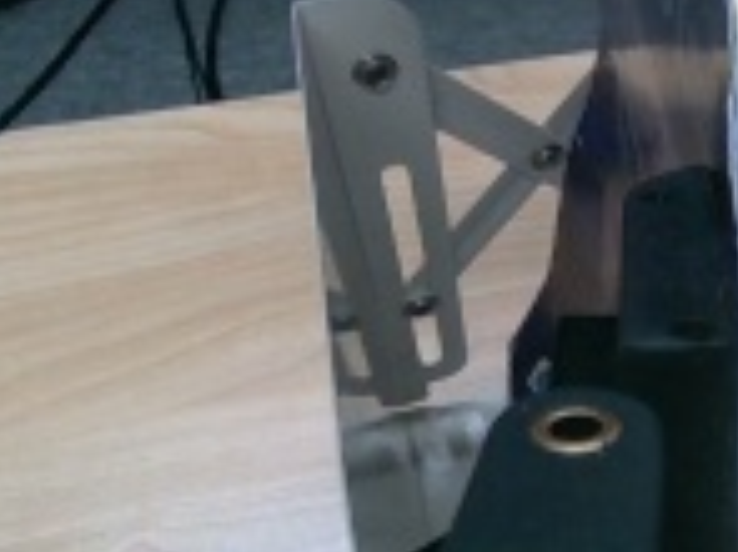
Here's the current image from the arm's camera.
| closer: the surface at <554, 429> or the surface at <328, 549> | surface at <554, 429> |
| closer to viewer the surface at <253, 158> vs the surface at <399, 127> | surface at <399, 127> |
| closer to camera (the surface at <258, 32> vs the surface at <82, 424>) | surface at <82, 424> |
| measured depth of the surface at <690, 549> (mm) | 78 |
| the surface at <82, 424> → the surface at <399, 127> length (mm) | 174 |
